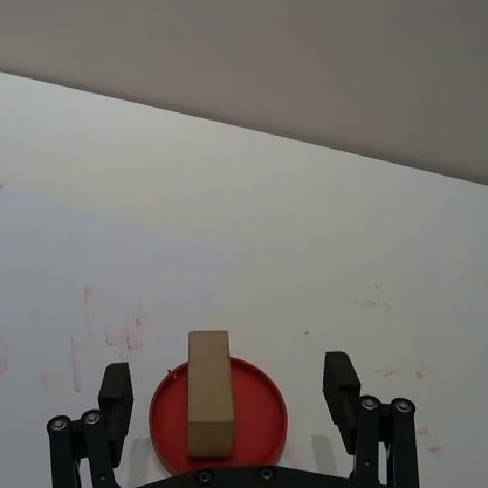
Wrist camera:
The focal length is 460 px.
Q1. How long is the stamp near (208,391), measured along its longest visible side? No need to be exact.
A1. about 5 cm

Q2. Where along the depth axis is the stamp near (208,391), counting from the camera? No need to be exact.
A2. about 18 cm

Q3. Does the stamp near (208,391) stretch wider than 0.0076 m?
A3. yes

